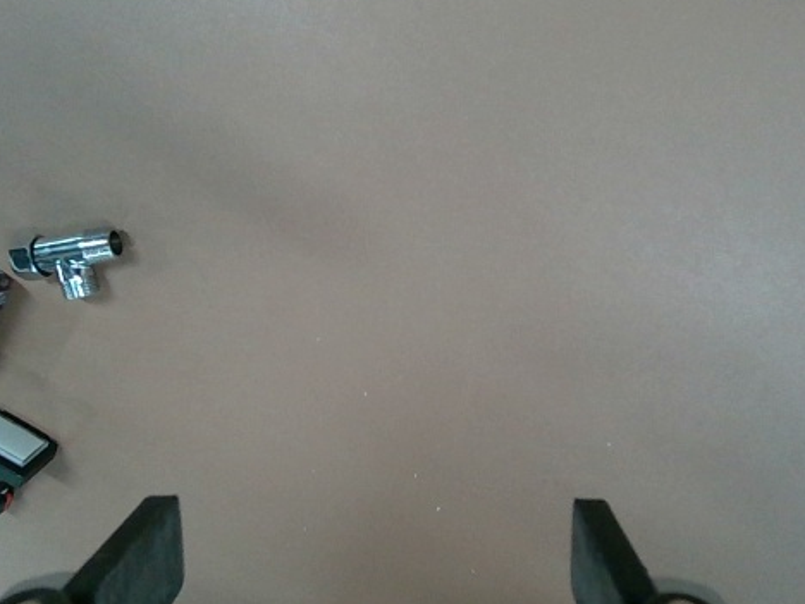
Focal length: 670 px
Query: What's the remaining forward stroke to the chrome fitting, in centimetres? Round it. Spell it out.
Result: Twenty-one centimetres.
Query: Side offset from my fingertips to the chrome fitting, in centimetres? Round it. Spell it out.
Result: Left nineteen centimetres.
